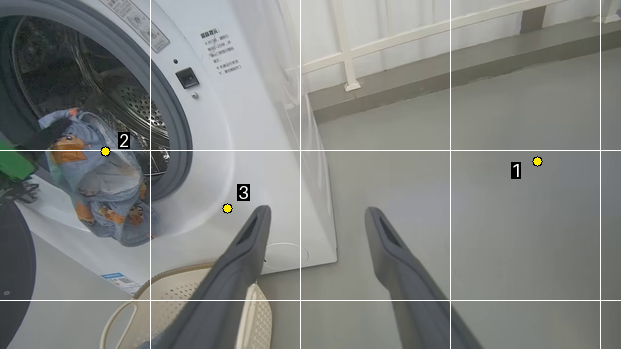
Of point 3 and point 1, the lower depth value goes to point 3.
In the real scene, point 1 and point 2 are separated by eighty-seven centimetres, point to point.
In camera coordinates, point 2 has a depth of thirty-two centimetres.
